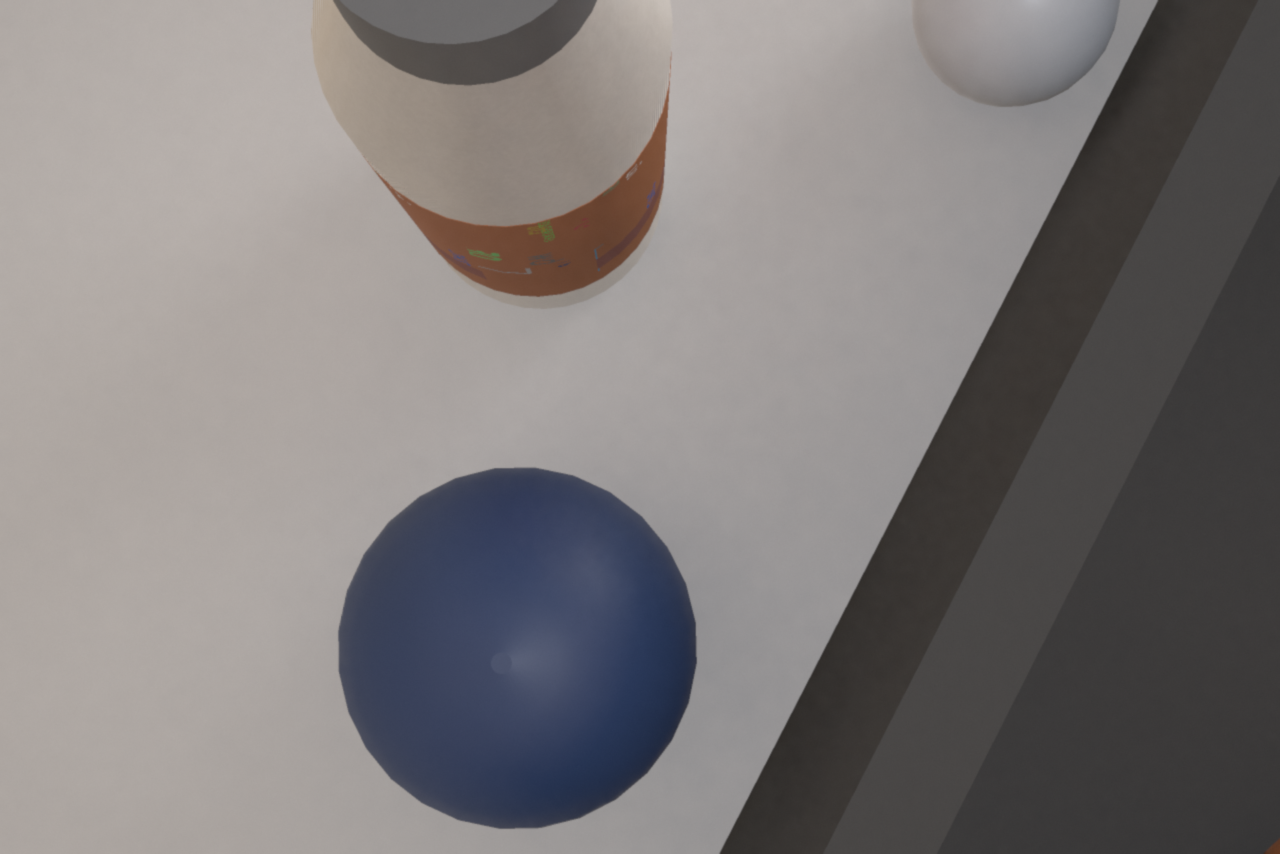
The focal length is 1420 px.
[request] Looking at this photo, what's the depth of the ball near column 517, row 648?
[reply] 199 millimeters
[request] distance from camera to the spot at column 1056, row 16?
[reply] 229 millimeters
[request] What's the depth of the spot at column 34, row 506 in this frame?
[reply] 257 millimeters
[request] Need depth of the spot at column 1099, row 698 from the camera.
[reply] 252 millimeters
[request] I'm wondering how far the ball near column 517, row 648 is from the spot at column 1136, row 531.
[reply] 119 millimeters
